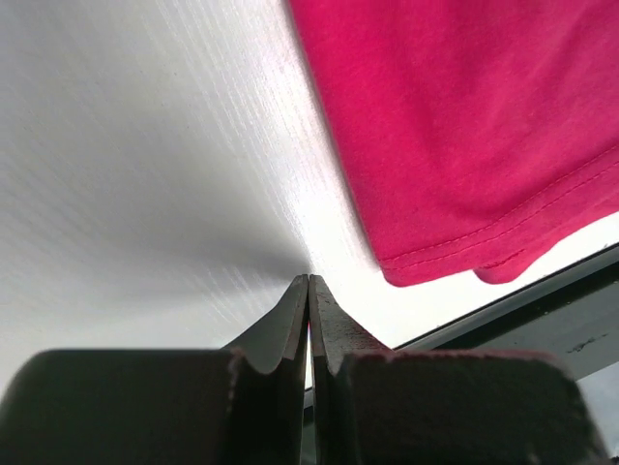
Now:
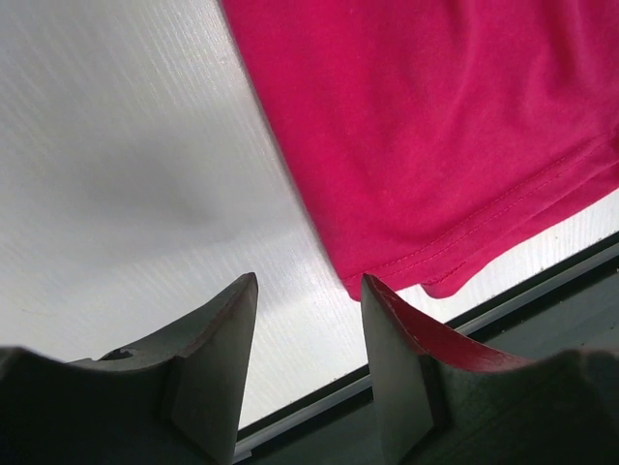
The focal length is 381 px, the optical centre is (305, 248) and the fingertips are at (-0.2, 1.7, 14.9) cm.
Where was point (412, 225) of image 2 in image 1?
[477, 194]
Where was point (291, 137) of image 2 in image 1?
[333, 64]
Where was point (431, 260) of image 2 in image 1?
[497, 240]
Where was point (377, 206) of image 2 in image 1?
[437, 169]
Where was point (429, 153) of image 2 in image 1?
[519, 96]
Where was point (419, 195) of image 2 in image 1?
[493, 154]
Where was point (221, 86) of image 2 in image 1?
out of view
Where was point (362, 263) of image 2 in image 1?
[410, 242]
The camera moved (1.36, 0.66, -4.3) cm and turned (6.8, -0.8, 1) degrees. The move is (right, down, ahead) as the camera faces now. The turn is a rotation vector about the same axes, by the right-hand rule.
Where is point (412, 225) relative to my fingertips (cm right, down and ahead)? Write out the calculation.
Same point in image 1: (477, 194)
Lens distortion: small
With the camera's turn undone = (477, 194) rotated by (-6.8, 0.8, -1) degrees = (481, 236)
Disparity in x = 481 - 412 = 69 px
Pixels from centre = 481 - 305 = 176 px
Depth = (focal length · move right - pixels from centre · move ahead) / disparity = (381 · 1.36 - 176 · (-4.3)) / 69 = (518.16 - (-756.8)) / 69 = 1274.96 / 69 = 18.5 cm
Right of the camera = (x - centre x) · depth / focal length = (412 - 305) · 18.5 / 381 = 5.2 cm
Down from the camera = (y - centre y) · depth / focal length = (225 - 248) · 18.5 / 381 = -1.1 cm
Offset = (right, down, depth) - fingertips = (5.2, -1.1, 18.5) - (-0.2, 1.7, 14.9) = (5.4, -2.8, 3.6) cm
Is that point where the fingertips would close? no
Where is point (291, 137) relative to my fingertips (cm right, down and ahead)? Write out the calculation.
Same point in image 1: (333, 64)
Lens distortion: small
With the camera's turn undone = (333, 64) rotated by (-6.8, 0.8, -1) degrees = (334, 116)
Disparity in x = 334 - 291 = 43 px
Pixels from centre = 334 - 305 = 29 px
Depth = (focal length · move right - pixels from centre · move ahead) / disparity = (381 · 1.36 - 29 · (-4.3)) / 43 = (518.16 - (-124.7)) / 43 = 642.86 / 43 = 15.0 cm
Right of the camera = (x - centre x) · depth / focal length = (291 - 305) · 15.0 / 381 = -0.6 cm
Down from the camera = (y - centre y) · depth / focal length = (137 - 248) · 15.0 / 381 = -4.4 cm
Offset = (right, down, depth) - fingertips = (-0.6, -4.4, 15.0) - (-0.2, 1.7, 14.9) = (-0.4, -6.1, 0.1) cm
Is that point where the fingertips would close? no
